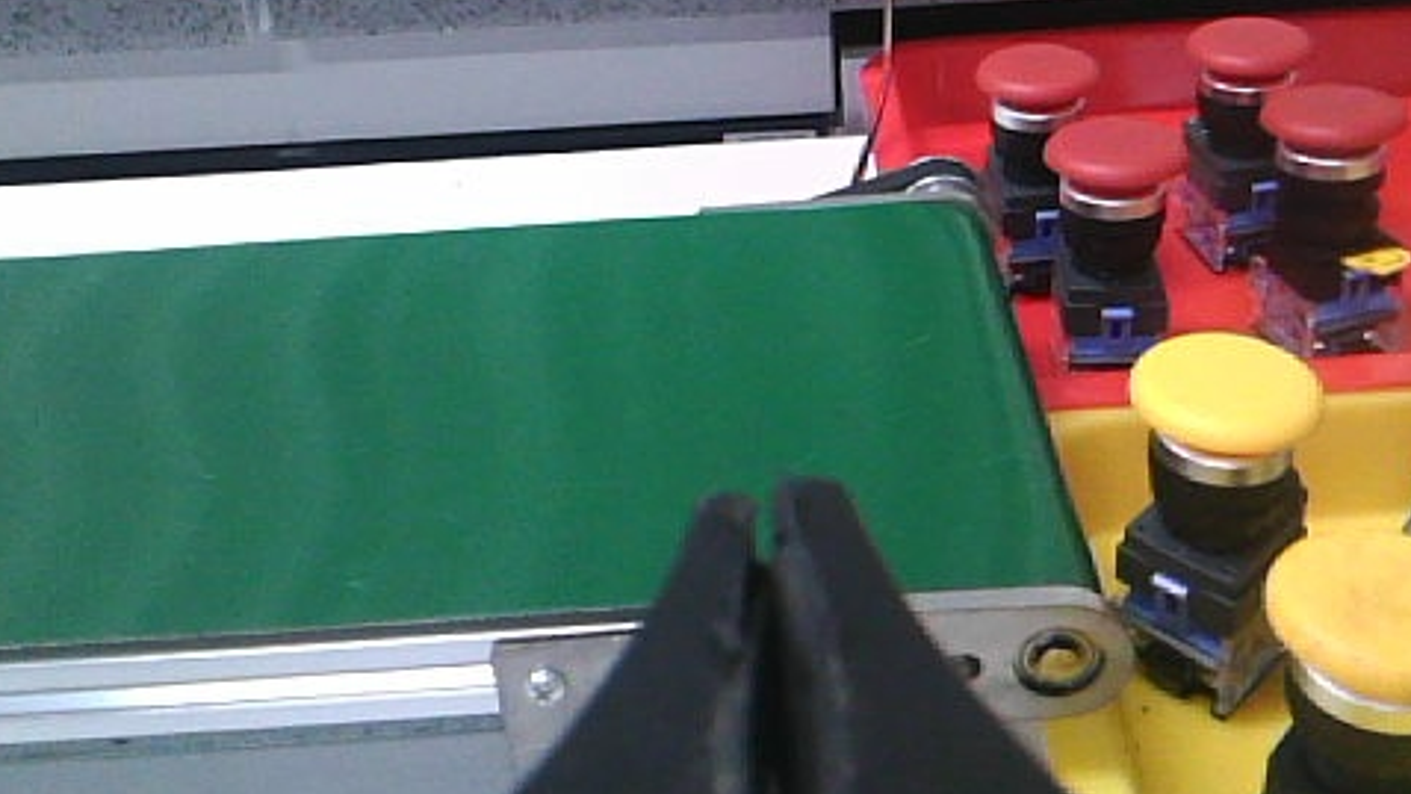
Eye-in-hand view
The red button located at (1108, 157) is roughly 36 mm across.
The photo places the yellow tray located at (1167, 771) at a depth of 309 mm.
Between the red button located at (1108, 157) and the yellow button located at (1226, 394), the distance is 108 mm.
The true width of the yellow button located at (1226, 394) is 36 mm.
